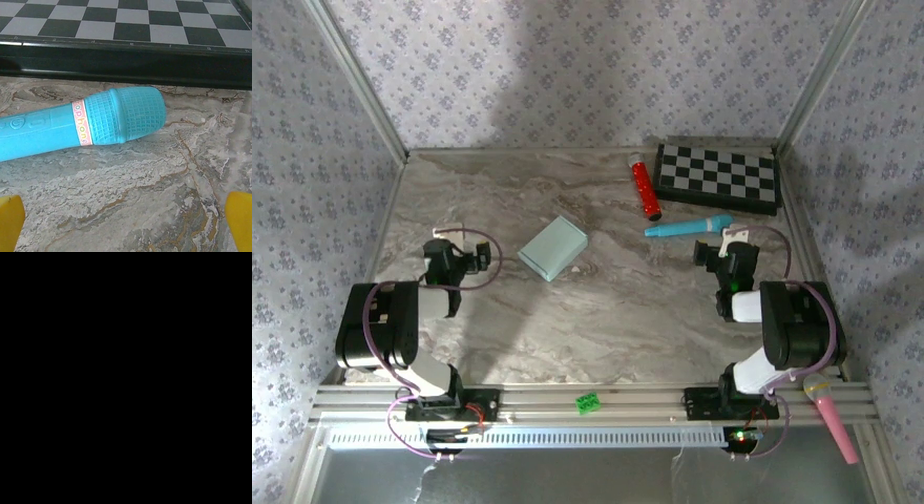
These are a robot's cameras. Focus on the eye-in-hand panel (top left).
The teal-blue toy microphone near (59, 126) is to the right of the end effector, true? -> no
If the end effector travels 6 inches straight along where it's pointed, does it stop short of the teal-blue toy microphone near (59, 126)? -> no
